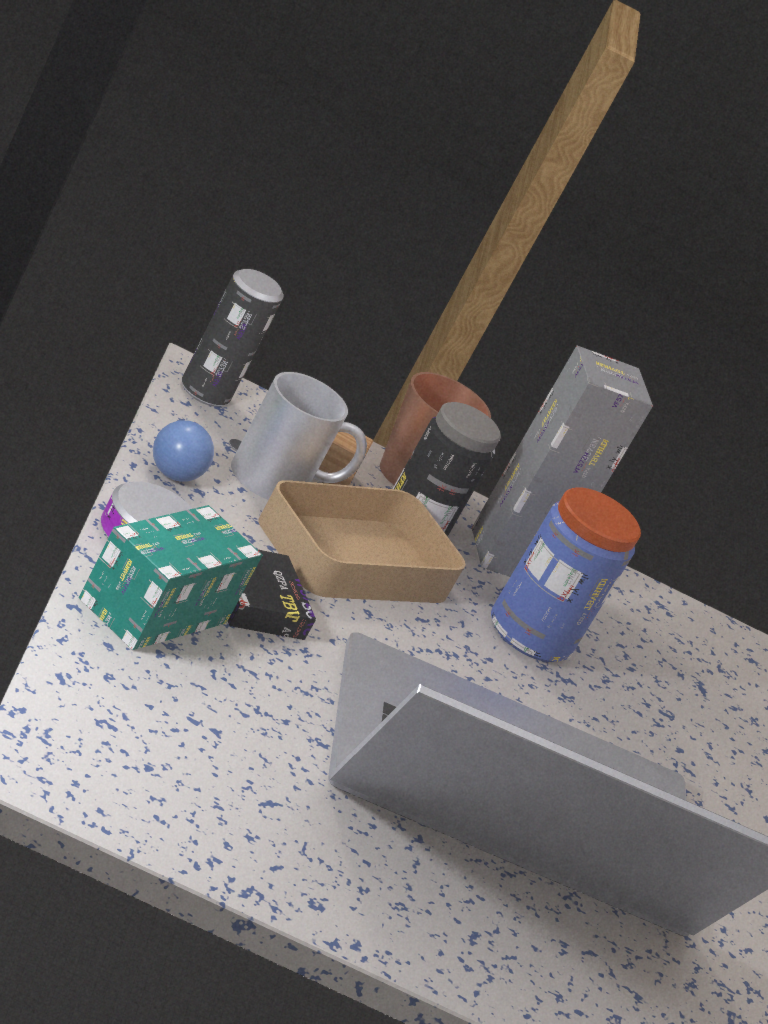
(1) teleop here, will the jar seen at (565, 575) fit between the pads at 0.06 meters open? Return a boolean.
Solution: False
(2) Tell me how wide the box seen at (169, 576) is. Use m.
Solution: 0.11 meters
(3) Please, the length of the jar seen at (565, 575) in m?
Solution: 0.17 meters
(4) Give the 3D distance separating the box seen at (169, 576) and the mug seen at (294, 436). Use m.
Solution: 0.34 meters
